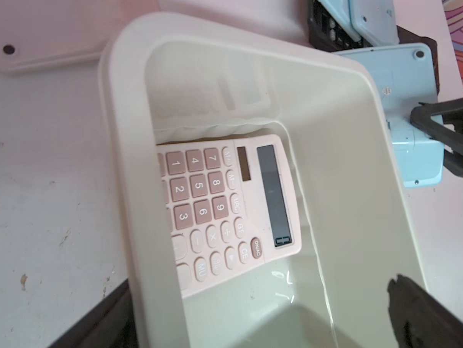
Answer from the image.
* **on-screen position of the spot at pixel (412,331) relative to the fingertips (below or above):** below
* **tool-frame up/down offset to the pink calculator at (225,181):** 4.3 centimeters down
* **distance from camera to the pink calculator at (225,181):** 23.2 centimeters
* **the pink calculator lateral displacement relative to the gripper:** 3.7 centimeters to the left
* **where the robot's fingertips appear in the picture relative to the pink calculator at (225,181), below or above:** below
